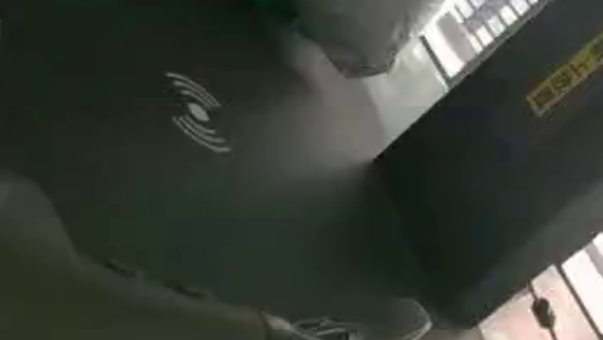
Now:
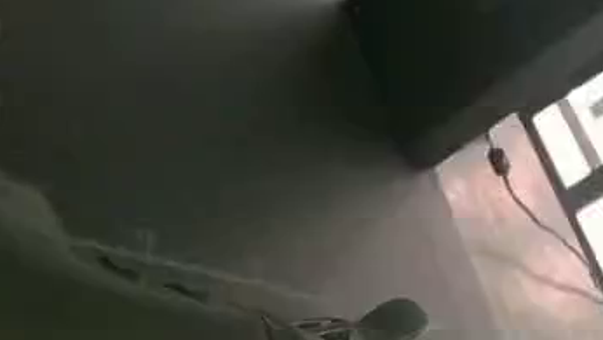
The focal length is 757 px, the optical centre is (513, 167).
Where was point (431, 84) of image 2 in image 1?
[468, 237]
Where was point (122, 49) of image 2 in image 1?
[153, 223]
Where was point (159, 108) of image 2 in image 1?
[191, 283]
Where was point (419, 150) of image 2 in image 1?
[462, 308]
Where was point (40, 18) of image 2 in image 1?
[70, 196]
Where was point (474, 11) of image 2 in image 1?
[508, 159]
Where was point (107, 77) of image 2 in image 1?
[137, 254]
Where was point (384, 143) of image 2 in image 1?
[423, 303]
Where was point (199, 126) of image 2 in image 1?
[233, 299]
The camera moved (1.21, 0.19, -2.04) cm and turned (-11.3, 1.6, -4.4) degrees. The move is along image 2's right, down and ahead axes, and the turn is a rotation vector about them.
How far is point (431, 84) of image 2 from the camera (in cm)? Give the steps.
In image 1: (468, 237)
Lens distortion: small
Without the rotation = (468, 237) rotated by (11.3, -1.6, 4.4) degrees = (447, 83)
Shift in x = 447 - 431 = 16 px
Pixels from centre = 447 - 513 = -66 px
Depth = (focal length * move right - pixels from centre * move ahead) / shift = (757 * 1.21 - (-66) * (-2.04)) / 16 = (915.97 - 134.64) / 16 = 781.33 / 16 = 48.8 cm
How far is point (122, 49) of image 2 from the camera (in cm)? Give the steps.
In image 1: (153, 223)
Lens distortion: small
Without the rotation = (153, 223) rotated by (11.3, -1.6, 4.4) degrees = (126, 44)
Shift in y = 44 - 49 = -5 px, too small to triangulate
Depth: about 30.5 cm
